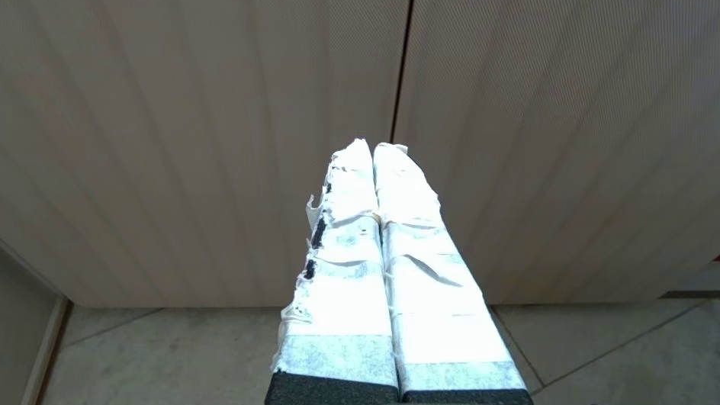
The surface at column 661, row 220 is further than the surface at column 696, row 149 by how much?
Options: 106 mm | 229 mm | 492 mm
106 mm

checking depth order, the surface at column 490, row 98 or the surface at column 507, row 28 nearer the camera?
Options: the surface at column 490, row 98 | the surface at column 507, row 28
the surface at column 507, row 28

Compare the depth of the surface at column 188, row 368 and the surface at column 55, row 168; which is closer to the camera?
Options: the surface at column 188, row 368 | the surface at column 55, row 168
the surface at column 55, row 168

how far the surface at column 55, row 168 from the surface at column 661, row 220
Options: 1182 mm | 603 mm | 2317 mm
603 mm

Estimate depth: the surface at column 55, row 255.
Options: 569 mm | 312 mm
569 mm

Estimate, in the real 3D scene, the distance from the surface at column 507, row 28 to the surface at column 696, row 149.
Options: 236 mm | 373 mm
236 mm

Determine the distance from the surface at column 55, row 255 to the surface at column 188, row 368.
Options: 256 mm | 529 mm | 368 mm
256 mm

